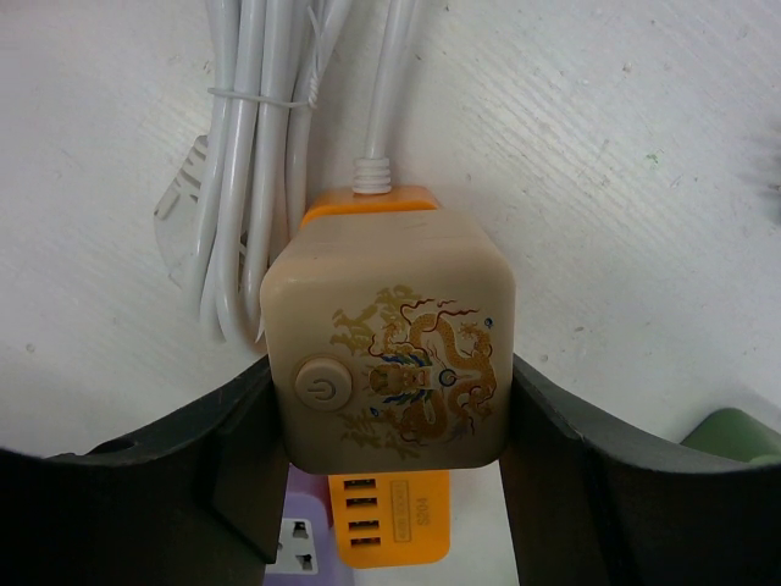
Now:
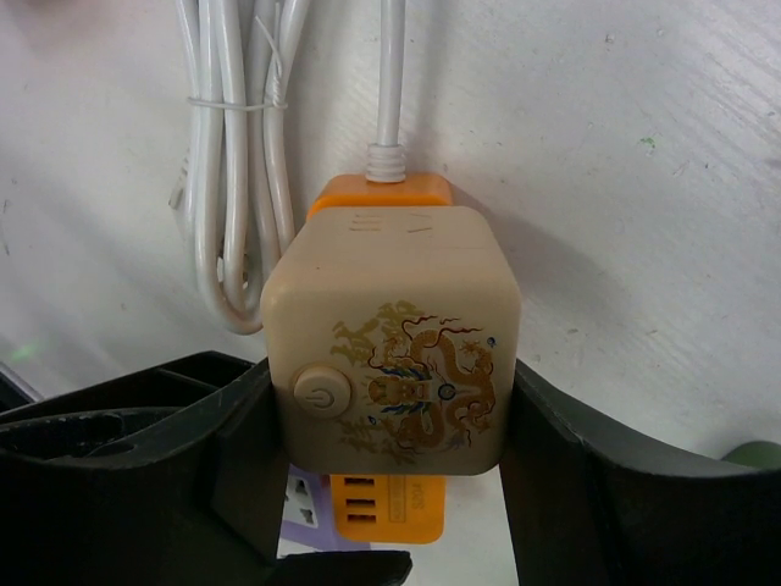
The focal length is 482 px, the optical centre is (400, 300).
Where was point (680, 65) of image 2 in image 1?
[681, 94]
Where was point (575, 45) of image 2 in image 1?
[598, 71]
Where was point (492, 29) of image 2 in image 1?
[525, 49]
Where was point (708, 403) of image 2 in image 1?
[687, 381]
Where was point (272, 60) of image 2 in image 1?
[313, 54]
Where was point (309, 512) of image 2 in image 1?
[307, 557]
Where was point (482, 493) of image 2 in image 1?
[485, 503]
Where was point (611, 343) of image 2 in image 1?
[612, 337]
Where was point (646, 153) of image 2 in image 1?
[650, 167]
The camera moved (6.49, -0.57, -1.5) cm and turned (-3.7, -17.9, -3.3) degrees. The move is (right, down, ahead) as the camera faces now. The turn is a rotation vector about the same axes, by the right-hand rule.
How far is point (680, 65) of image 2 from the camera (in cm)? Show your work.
In image 1: (681, 94)
Lens distortion: small
With the camera's turn undone = (681, 94) rotated by (3.7, 17.9, 3.3) degrees = (974, 13)
Shift in x = 974 - 680 = 294 px
Pixels from centre = 974 - 400 = 574 px
Depth = (focal length · move right - pixels from centre · move ahead) / shift = (482 · 6.49 - 574 · (-1.5)) / 294 = (3128.18 - (-861)) / 294 = 3989.18 / 294 = 13.6 cm
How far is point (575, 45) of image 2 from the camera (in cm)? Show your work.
In image 1: (598, 71)
Lens distortion: small
With the camera's turn undone = (598, 71) rotated by (3.7, 17.9, 3.3) degrees = (840, -5)
Shift in x = 840 - 575 = 265 px
Pixels from centre = 840 - 400 = 440 px
Depth = (focal length · move right - pixels from centre · move ahead) / shift = (482 · 6.49 - 440 · (-1.5)) / 265 = (3128.18 - (-660)) / 265 = 3788.18 / 265 = 14.3 cm
